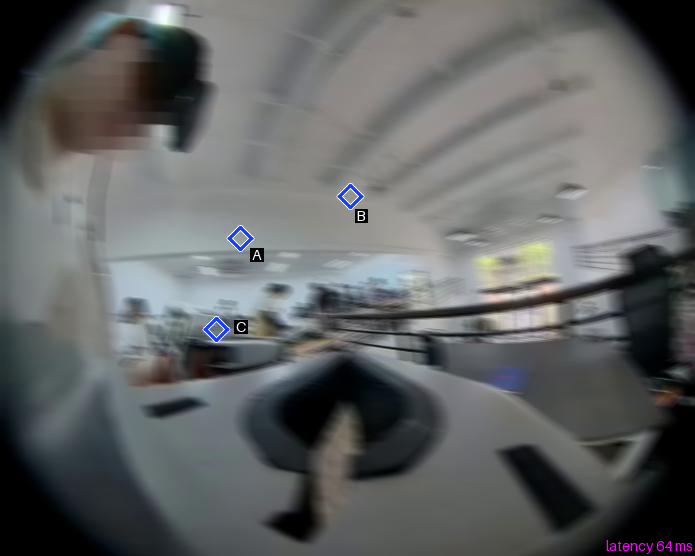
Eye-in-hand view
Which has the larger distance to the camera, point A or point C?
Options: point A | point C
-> point A
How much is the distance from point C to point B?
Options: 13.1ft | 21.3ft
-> 13.1ft
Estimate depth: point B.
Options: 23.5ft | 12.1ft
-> 12.1ft
